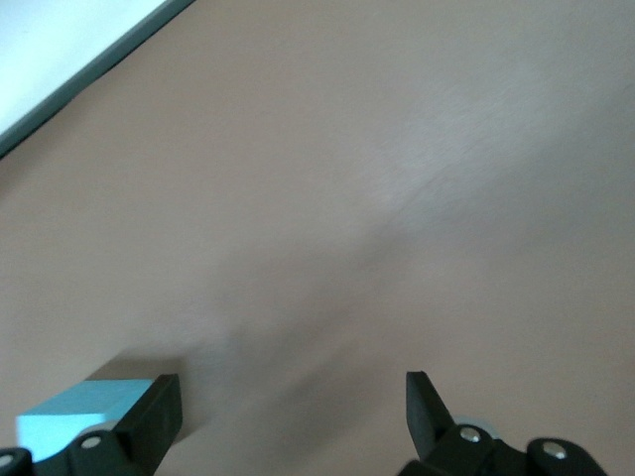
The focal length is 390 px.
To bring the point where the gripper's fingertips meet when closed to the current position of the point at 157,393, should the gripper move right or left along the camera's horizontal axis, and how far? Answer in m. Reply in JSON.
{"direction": "left", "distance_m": 0.045}

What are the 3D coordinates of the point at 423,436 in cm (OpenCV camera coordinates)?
(3.4, 6.5, 12.5)

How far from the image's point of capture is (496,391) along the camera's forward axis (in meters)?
0.273

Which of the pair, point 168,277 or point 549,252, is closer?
point 549,252

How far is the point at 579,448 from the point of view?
9.5 cm

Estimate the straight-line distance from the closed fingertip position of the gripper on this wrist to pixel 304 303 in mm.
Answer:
122

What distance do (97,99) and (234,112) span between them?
11.0 cm

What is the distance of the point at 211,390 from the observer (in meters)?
0.294

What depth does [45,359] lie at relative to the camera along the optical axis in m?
0.306

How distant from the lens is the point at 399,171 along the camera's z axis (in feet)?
0.904

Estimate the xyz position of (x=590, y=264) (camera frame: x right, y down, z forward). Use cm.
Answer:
(18.8, 1.7, 26.4)

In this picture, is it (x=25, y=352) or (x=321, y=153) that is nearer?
(x=321, y=153)

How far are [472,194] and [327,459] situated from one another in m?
0.222

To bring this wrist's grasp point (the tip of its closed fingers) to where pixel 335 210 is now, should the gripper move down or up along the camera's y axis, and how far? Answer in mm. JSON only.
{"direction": "up", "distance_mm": 81}

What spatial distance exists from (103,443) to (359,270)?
0.201 meters

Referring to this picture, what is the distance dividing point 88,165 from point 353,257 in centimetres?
21.8

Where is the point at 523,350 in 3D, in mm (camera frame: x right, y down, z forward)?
(144, 79, 270)

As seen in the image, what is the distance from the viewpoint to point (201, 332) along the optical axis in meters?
0.293

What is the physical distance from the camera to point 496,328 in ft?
0.891

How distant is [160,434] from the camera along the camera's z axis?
13.0cm

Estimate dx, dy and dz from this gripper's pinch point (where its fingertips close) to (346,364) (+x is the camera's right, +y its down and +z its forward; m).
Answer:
(0.031, 0.032, 0.119)

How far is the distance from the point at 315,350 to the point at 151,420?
17.2cm

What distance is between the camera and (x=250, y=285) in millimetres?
288

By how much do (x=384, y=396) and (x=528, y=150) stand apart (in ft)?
0.667

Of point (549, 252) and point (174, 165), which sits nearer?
point (549, 252)
